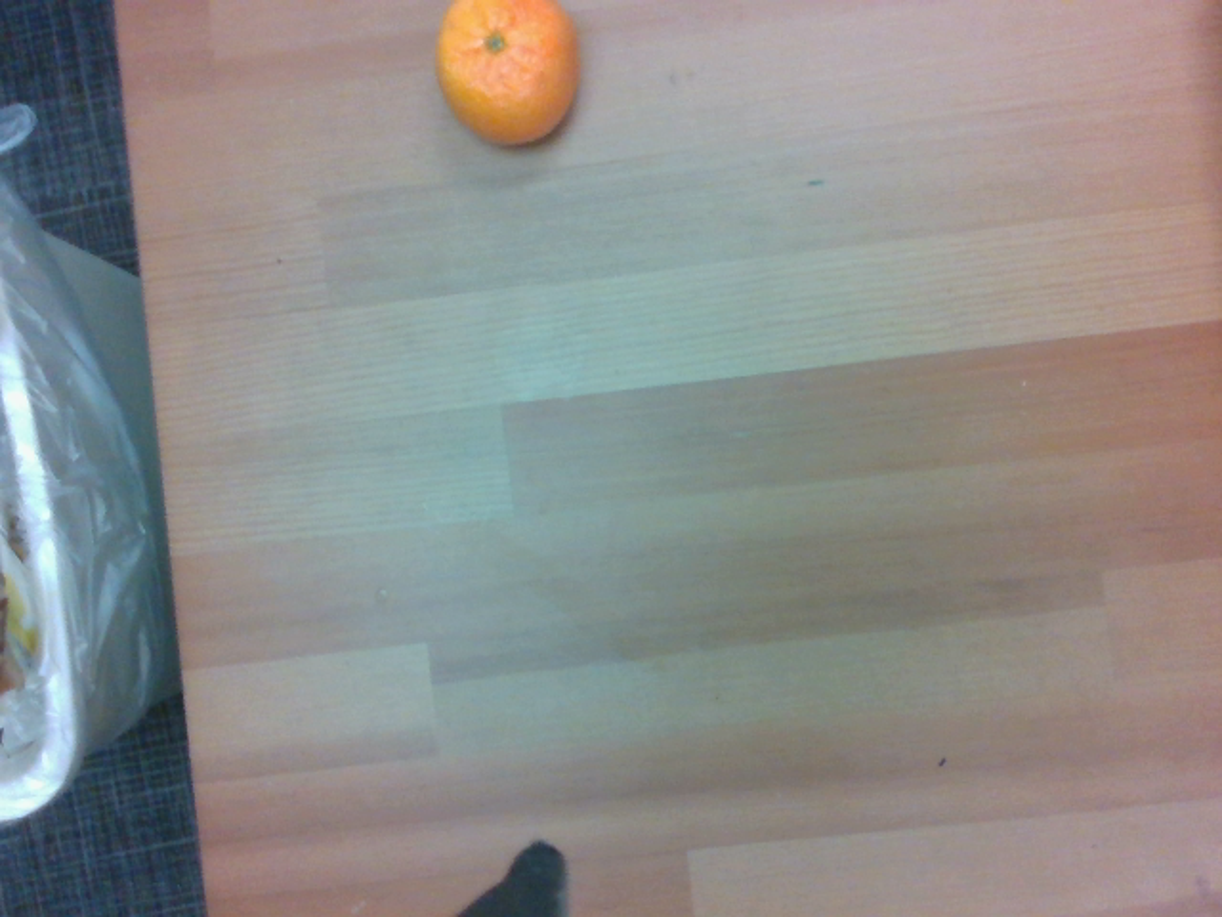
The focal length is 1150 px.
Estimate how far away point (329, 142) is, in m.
0.45
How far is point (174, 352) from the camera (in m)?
0.45
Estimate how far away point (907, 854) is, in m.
0.44
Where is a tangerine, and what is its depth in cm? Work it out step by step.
Pixel: (506, 52)
Opposite edges: (438, 72), (577, 72)
Apparent size = 577 - 438 = 139 px
Physical size ≈ 5.1 cm
Depth = focal length × physical size / apparent size = 1150 × 5.1 / 139 = 42.2 cm
